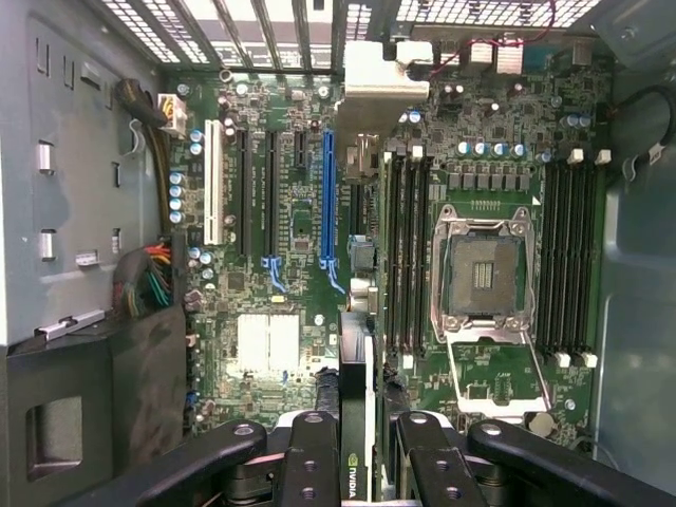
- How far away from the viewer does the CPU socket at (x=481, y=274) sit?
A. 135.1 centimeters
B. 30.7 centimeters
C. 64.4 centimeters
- B. 30.7 centimeters
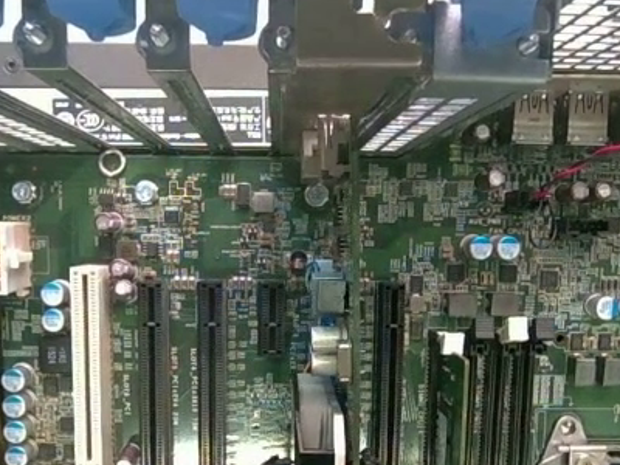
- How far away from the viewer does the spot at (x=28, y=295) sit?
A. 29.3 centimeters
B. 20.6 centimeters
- B. 20.6 centimeters
